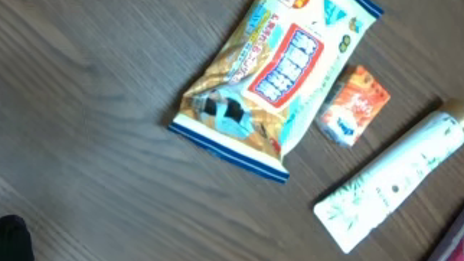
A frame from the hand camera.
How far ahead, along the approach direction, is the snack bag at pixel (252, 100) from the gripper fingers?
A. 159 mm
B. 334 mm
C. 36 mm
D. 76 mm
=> B. 334 mm
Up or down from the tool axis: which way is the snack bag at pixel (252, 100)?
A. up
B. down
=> B. down
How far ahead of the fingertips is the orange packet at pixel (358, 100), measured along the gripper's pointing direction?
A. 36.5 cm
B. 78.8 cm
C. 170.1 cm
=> A. 36.5 cm
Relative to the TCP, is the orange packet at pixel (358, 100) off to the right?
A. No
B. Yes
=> B. Yes
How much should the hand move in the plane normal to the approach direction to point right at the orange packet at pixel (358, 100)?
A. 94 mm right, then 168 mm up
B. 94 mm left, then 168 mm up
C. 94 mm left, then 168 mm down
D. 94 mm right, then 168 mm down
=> D. 94 mm right, then 168 mm down
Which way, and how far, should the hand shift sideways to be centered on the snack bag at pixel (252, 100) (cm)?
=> 1.6 cm left.
